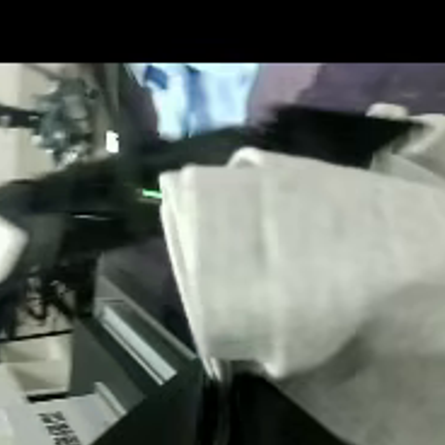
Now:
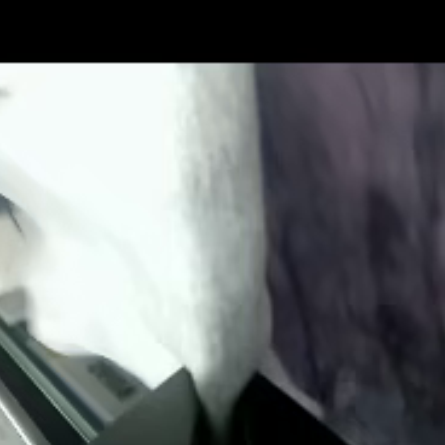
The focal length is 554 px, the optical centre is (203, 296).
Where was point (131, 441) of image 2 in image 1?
on the gripper
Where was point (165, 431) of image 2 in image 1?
on the gripper
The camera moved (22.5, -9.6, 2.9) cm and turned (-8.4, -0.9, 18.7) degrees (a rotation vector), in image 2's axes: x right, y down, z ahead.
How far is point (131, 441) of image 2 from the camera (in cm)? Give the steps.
Match in image 1: it moves with the camera, so can't triangulate
Depth ≈ 10.8 cm
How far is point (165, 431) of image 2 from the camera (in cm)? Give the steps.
Match in image 1: it moves with the camera, so can't triangulate
Depth ≈ 11.2 cm
